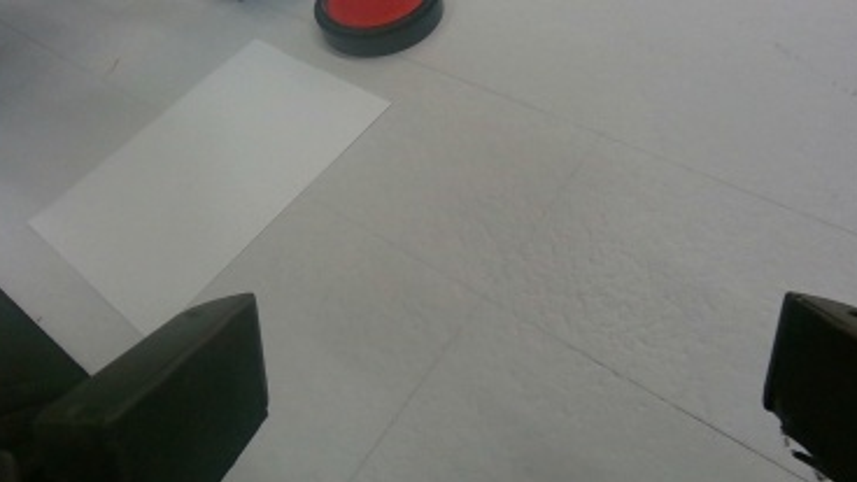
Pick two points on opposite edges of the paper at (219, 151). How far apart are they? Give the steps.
Physical span ≈ 14.5 cm
Edges: (90, 282), (305, 66)
Span in pixels = sqrt((305 - 90)^2 + (282 - 66)^2) = 305 px
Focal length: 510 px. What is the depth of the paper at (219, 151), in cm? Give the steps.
Distance = focal length * physical span / span in pixels = 510 * 14.5 / 305 = 24.2 cm
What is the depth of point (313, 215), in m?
0.218
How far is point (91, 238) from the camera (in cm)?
22.8
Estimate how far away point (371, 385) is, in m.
0.179
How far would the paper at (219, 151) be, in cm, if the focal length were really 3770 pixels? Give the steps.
Distance = focal length * physical span / span in pixels = 3770 * 14.5 / 305 = 179.2 cm
